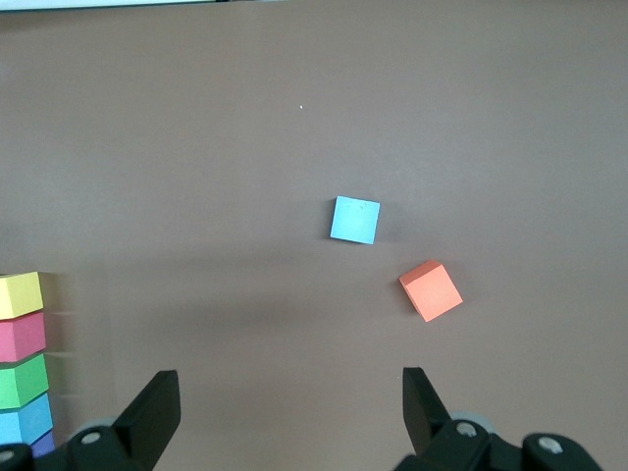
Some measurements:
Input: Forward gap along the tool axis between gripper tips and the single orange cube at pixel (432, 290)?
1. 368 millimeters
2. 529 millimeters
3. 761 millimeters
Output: 1.
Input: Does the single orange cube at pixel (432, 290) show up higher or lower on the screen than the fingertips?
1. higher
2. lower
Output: 1.
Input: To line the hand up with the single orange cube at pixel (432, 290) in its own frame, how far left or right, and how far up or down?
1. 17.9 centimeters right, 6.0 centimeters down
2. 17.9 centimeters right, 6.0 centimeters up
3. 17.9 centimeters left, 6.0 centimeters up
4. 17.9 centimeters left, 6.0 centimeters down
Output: 1.
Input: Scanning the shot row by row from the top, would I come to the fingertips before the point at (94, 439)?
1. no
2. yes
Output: 2.
